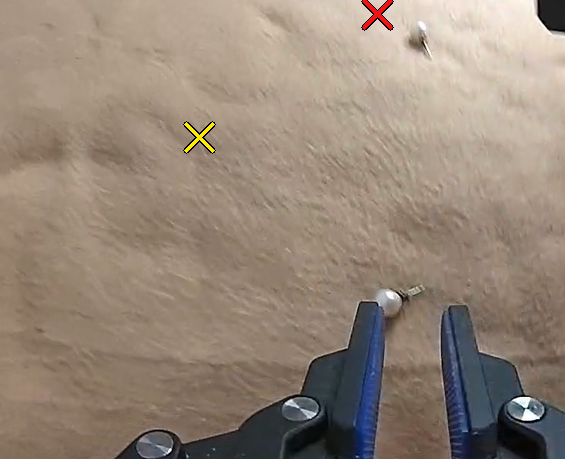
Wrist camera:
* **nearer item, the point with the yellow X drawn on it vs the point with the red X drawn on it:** the point with the yellow X drawn on it
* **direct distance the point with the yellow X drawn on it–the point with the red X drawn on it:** 112mm
